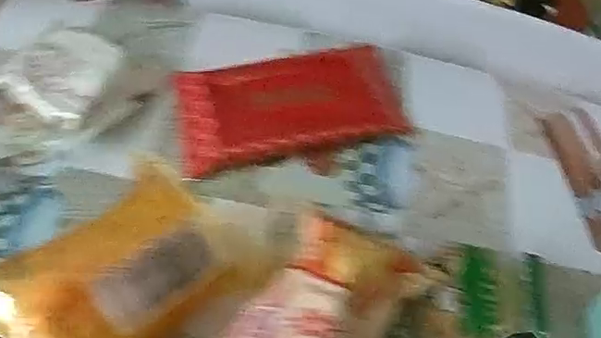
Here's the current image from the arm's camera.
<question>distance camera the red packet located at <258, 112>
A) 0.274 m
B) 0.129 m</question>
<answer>A</answer>
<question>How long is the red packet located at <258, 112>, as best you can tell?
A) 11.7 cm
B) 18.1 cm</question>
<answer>A</answer>
